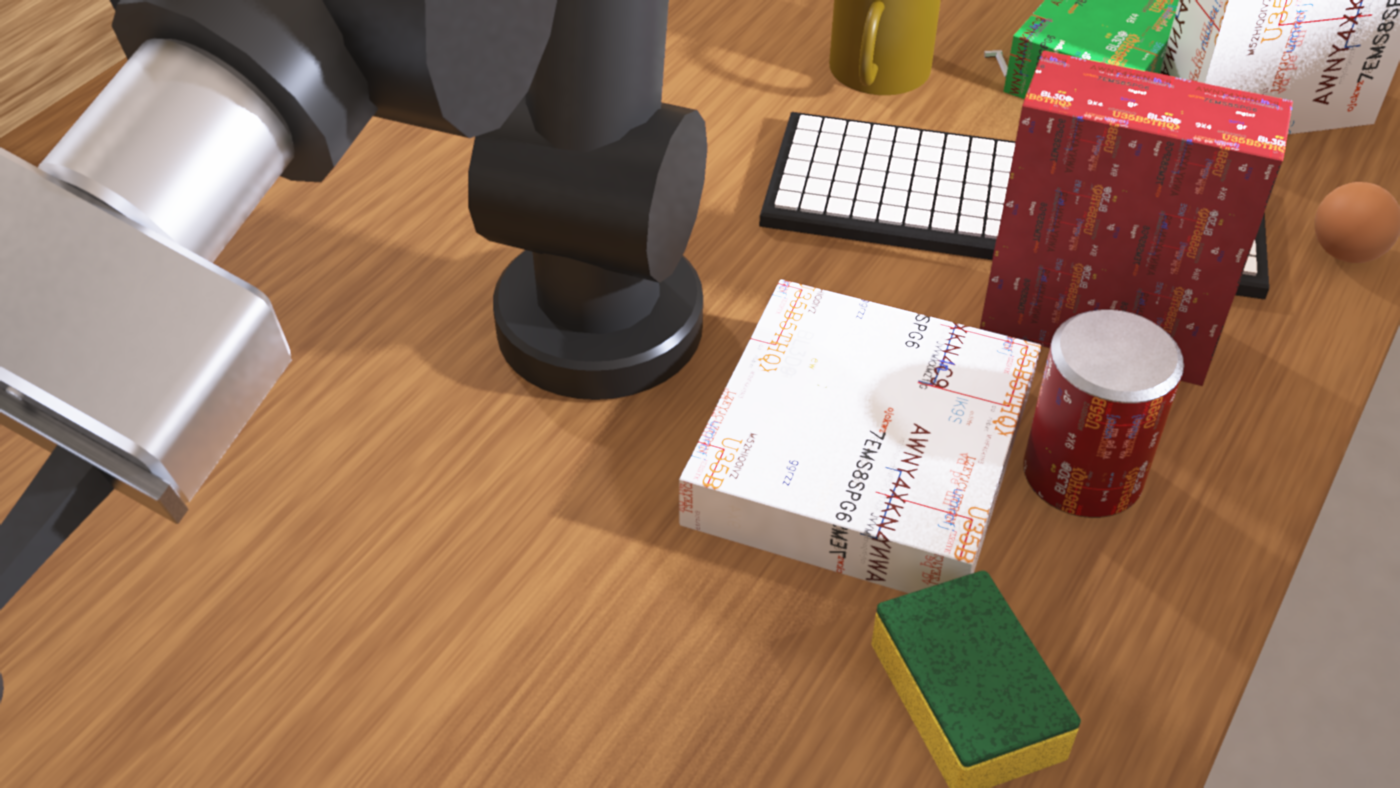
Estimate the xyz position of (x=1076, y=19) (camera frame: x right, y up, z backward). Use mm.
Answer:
(299, 297, -1188)

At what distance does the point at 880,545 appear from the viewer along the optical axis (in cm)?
84.6

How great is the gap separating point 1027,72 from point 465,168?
1.471 ft

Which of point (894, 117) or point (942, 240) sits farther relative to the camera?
point (894, 117)

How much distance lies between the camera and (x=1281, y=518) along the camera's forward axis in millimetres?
908

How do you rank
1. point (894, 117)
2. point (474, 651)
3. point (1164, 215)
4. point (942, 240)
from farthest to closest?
point (894, 117)
point (942, 240)
point (1164, 215)
point (474, 651)

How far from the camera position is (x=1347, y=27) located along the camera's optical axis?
3.633 ft

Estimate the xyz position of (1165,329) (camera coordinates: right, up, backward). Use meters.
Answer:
(0.299, 0.041, -0.962)

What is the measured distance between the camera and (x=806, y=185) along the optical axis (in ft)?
3.628

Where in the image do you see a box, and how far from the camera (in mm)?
(1132, 202), 904 mm

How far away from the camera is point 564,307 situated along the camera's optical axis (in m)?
0.956

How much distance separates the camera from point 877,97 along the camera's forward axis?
1.206 m

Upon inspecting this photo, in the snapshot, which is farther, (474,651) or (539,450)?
(539,450)

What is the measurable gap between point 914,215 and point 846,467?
0.273 metres

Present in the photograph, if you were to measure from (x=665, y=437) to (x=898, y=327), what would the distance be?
16.5 centimetres

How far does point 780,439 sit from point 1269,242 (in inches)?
17.11

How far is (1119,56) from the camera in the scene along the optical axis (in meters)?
1.152

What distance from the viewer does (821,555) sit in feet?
2.861
